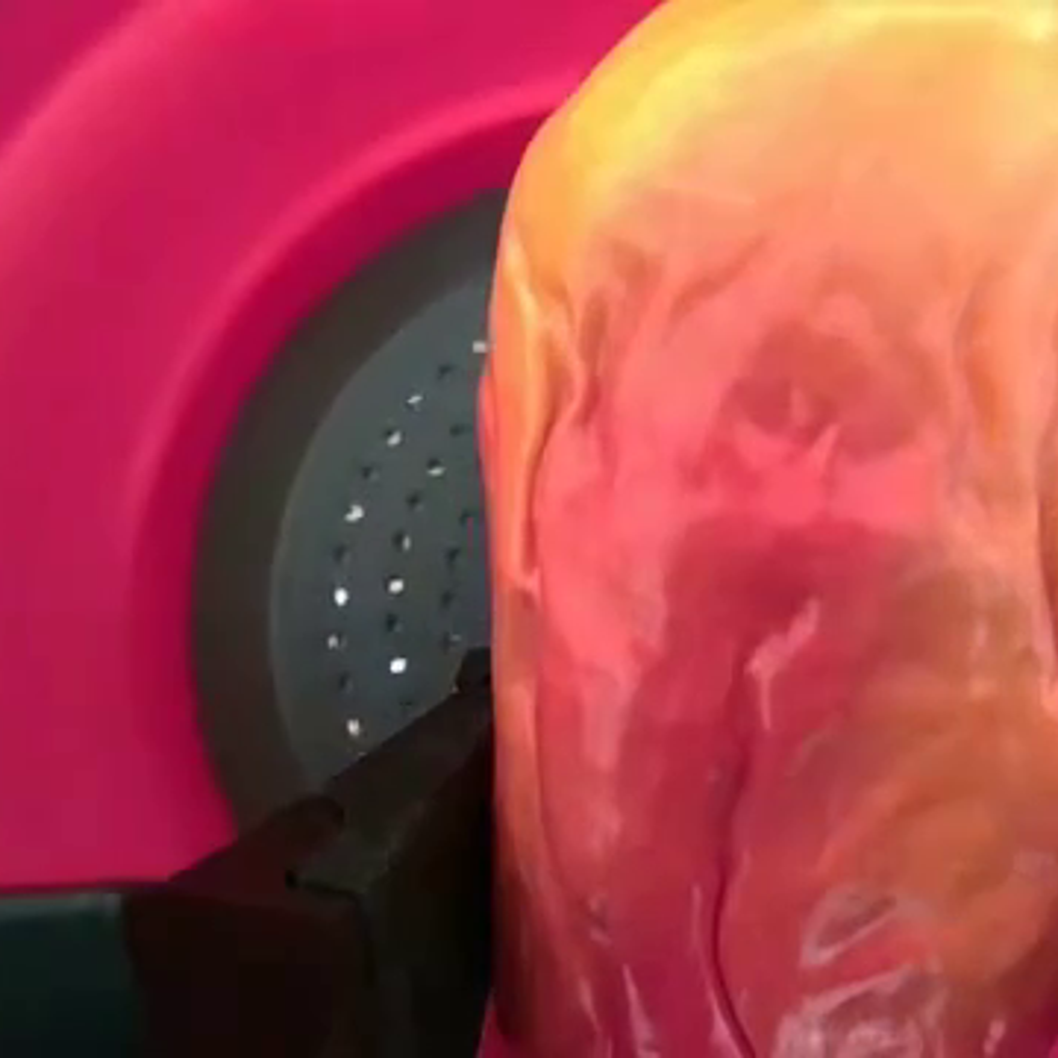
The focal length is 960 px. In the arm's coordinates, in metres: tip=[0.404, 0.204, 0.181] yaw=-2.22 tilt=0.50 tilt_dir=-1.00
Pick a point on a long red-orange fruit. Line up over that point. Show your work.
Long red-orange fruit: pixel (827, 530)
Where the gripper would land: (756, 704)
Error right in the image ≈ -0.010 m (as if seen from straight overhead; perspective puts the point's pixel right of the landing spot)
Error up in the image ≈ 0.014 m
Image right, in the arm's axes = (cos(yaw), sin(yaw)) = (cos(-2.22), sin(-2.22)) = (-0.605, -0.797)
Image up, in the arm's axes = (-sin(yaw), cos(yaw)) = (0.797, -0.605)
Move = error right × image right + error up × image up = -0.010 × (-0.605, -0.797) + 0.014 × (0.797, -0.605) = (0.017, 0.000) m
Goal = tip + move = (0.404, 0.204) + (0.017, 0.000) = (0.421, 0.204) m
Length of the move = √(0.017² + 0.000²) = 0.017 m
Lined up before the move (within 0.02 m)? 0.017 < 0.02, so yes
